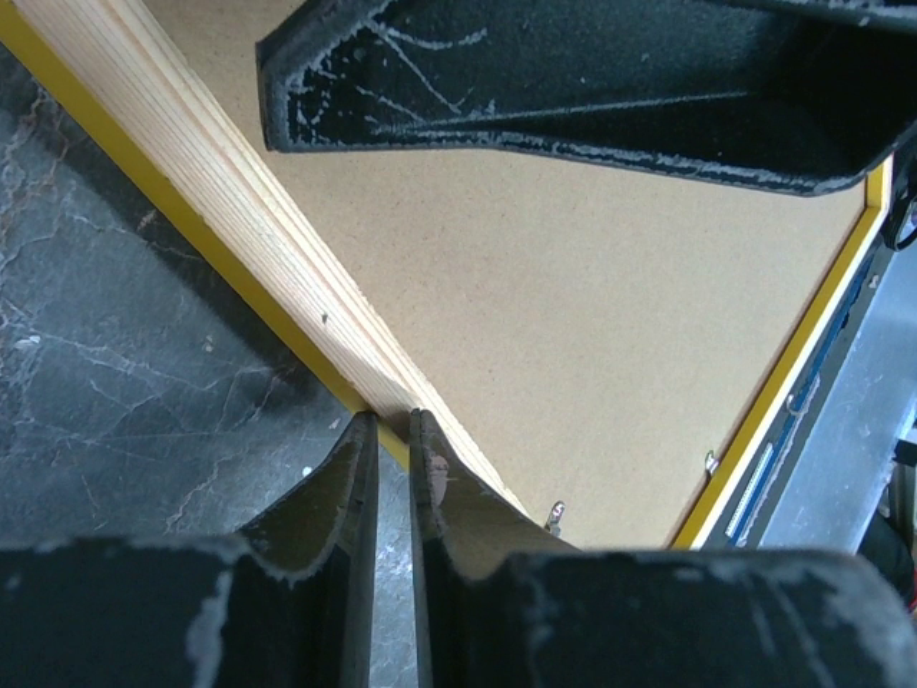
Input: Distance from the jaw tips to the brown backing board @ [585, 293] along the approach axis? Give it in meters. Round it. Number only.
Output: 0.06
